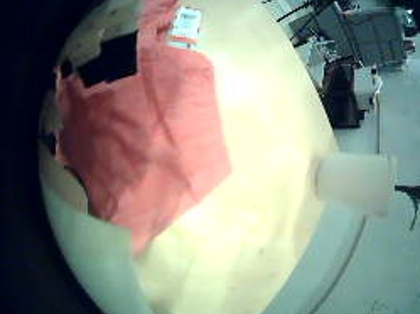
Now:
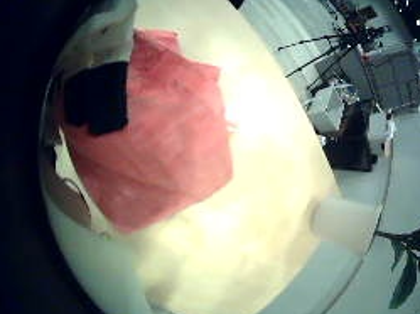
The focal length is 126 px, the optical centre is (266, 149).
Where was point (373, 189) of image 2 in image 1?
[363, 145]
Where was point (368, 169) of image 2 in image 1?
[356, 125]
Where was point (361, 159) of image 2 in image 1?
[348, 115]
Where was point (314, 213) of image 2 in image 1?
[317, 172]
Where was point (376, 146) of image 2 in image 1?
[364, 101]
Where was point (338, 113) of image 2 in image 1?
[320, 70]
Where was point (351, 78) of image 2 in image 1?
[330, 36]
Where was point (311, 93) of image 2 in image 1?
hidden
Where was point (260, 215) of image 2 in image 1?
[253, 185]
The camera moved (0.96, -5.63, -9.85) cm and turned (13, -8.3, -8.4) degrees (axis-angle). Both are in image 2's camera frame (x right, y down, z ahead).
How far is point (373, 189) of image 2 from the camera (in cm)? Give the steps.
In image 1: (363, 145)
Lens distortion: too large to triangulate
Depth ≈ 86.1 cm
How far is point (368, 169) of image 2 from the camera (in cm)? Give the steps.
In image 1: (356, 125)
Lens distortion: too large to triangulate
Depth ≈ 98.7 cm
